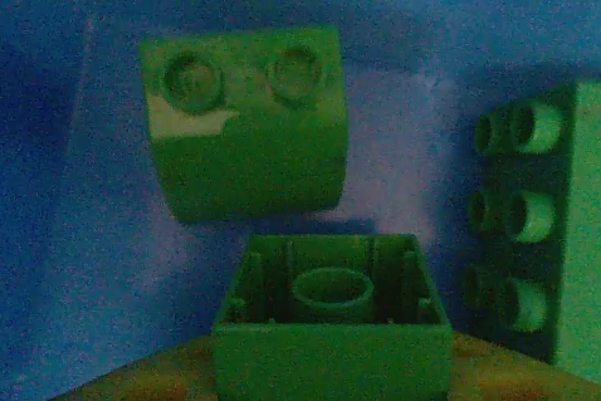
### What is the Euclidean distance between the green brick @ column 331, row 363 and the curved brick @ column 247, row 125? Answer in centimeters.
about 3.8 centimeters

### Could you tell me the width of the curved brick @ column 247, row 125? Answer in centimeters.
about 3.1 centimeters

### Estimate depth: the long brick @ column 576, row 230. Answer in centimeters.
about 8.2 centimeters

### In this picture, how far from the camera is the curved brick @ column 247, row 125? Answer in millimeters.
about 78 millimeters

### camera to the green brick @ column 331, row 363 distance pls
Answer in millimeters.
about 63 millimeters

